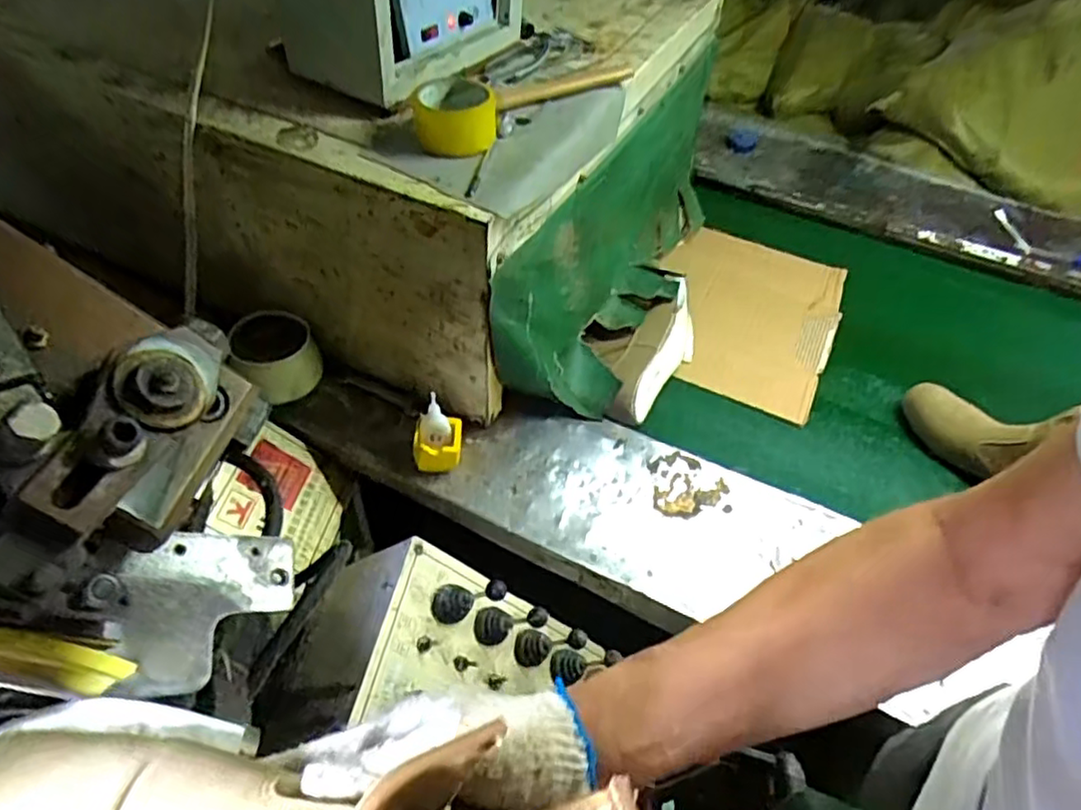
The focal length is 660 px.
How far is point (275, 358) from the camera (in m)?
0.903
